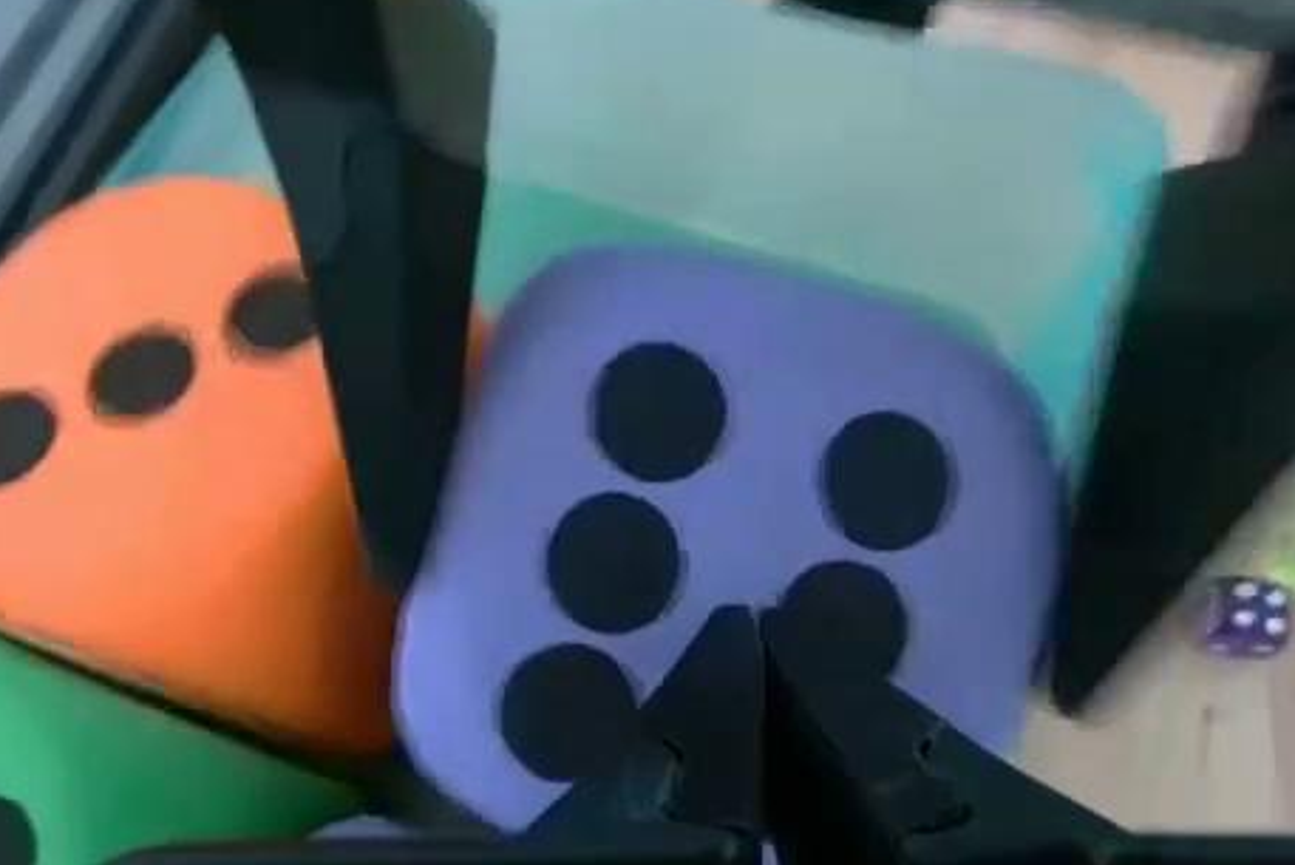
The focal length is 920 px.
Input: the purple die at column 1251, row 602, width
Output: 1.6 cm
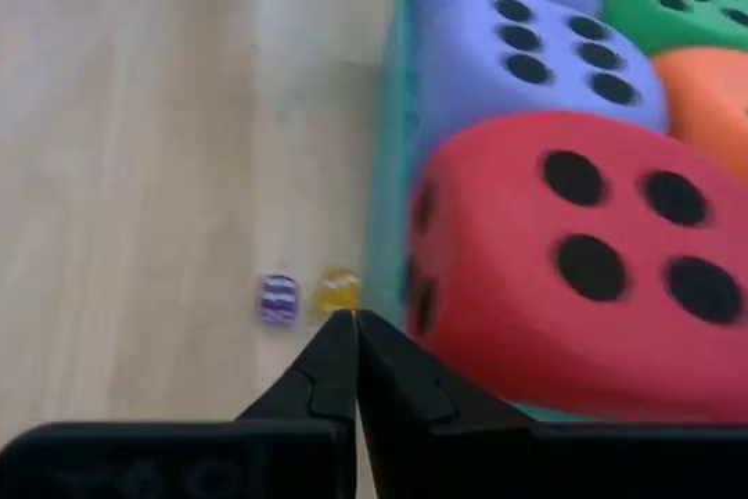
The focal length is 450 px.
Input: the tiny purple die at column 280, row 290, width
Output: 1.4 cm
